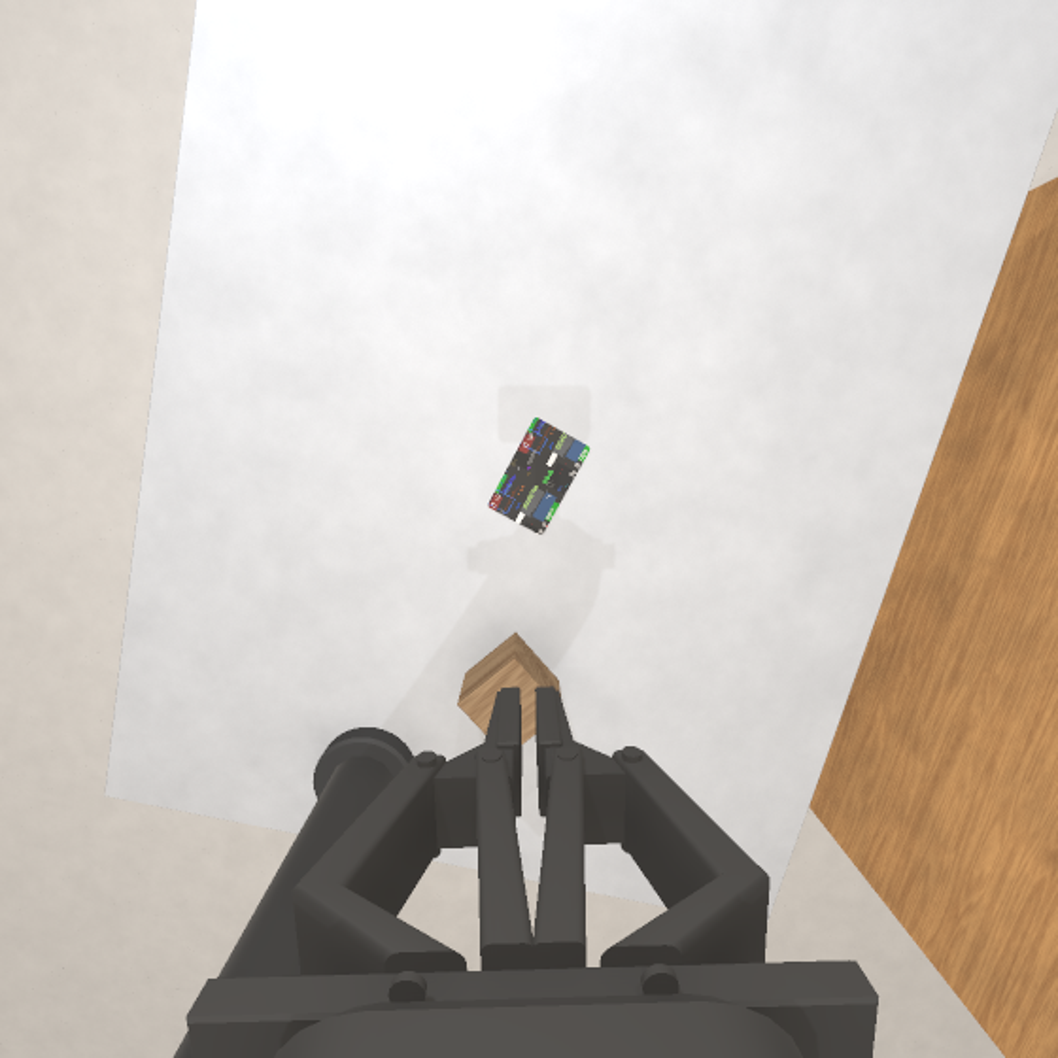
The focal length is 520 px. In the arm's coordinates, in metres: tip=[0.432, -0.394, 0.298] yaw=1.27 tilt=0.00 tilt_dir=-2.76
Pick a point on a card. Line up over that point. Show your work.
Card: pixel (539, 477)
Going straight down, the gripper lands at: (525, 540)
Error right in the picture ~ 0.013 m
Error up in the picture ~ 0.055 m
Picture right, in the arm's axes = (cos(yaw), sin(yaw)) = (cos(1.27), sin(1.27)) = (0.296, 0.955)
Picture up, in the arm's axes = (-sin(yaw), cos(yaw)) = (-0.955, 0.296)
Move = error right * picture right + error up * picture up = 0.013 * (0.296, 0.955) + 0.055 * (-0.955, 0.296) = (-0.049, 0.029) m
New position = tip + move = (0.432, -0.394) + (-0.049, 0.029) = (0.383, -0.365) m
Length of the move = sqrt((-0.049)**2 + 0.029**2) = 0.057 m
Lined up before moving (within 0.02 m)? 0.057 >= 0.02, so no
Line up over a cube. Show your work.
Cube: pixel (505, 671)
Going straight down, the gripper lands at: (525, 540)
Error right in the picture ~ -0.017 m
Error up in the picture ~ -0.092 m
Picture right, in the arm's axes = (cos(yaw), sin(yaw)) = (cos(1.27), sin(1.27)) = (0.296, 0.955)
Picture up, in the arm's axes = (-sin(yaw), cos(yaw)) = (-0.955, 0.296)
Move = error right * picture right + error up * picture up = -0.017 * (0.296, 0.955) + (-0.092) * (-0.955, 0.296) = (0.083, -0.043) m
New position = tip + move = (0.432, -0.394) + (0.083, -0.043) = (0.515, -0.437) m
Length of the move = sqrt(0.083**2 + (-0.043)**2) = 0.093 m
Lined up before moving (within 0.02 m)? 0.093 >= 0.02, so no
